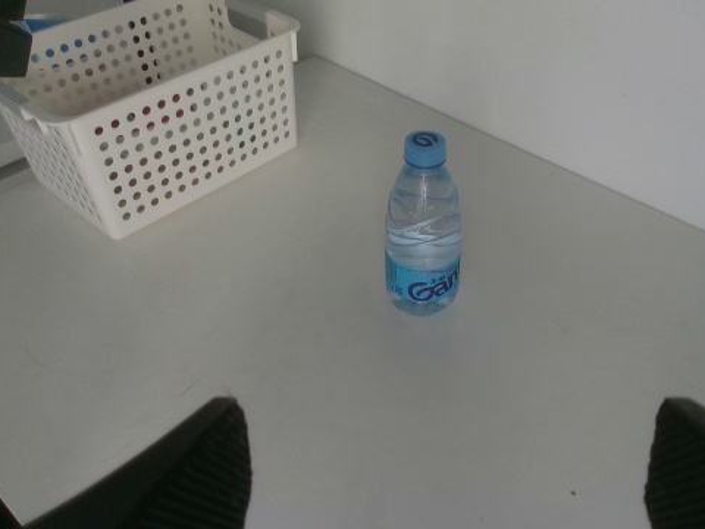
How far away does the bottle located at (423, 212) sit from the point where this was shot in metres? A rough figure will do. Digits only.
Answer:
0.51
